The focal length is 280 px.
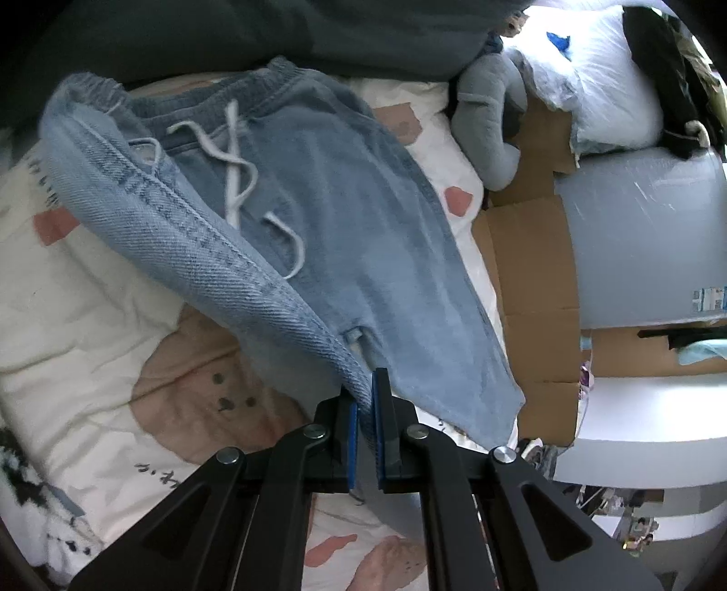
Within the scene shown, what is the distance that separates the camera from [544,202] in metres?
0.586

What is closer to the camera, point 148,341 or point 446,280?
point 148,341

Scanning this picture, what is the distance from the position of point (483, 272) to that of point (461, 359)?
0.211 metres

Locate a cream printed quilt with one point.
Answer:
(82, 318)

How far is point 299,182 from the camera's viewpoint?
0.935 ft

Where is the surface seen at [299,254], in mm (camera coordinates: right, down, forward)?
(-67, -51, 274)

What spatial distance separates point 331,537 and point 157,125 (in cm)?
54.0

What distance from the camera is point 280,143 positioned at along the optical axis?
269mm

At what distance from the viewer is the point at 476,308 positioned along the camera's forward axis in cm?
55.9

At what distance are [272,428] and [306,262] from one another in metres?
0.180

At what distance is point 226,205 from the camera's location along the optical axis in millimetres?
226

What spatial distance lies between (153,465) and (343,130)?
451mm

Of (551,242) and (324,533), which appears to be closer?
(324,533)

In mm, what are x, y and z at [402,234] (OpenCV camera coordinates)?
(54, -104, 399)

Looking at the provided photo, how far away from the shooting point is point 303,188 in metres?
0.288

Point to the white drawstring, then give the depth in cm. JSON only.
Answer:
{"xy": [234, 168], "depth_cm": 23.0}

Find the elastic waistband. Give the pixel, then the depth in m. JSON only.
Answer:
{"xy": [186, 105], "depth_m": 0.186}

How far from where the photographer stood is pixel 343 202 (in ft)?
1.057

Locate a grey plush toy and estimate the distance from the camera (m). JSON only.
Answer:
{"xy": [491, 118], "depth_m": 0.364}

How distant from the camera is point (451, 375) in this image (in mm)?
491

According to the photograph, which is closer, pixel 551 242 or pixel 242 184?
pixel 242 184
